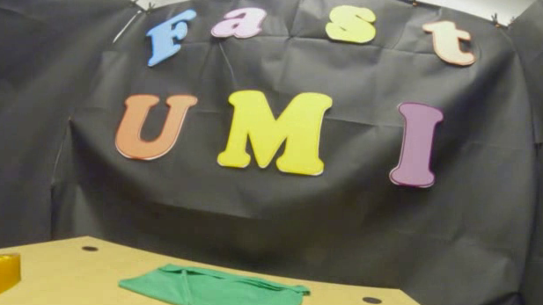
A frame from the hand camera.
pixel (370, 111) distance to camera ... 35.0 inches
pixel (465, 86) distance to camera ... 32.6 inches
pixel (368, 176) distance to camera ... 32.3 inches
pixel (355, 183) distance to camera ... 32.4 inches
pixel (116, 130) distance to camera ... 38.9 inches
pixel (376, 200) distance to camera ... 31.9 inches
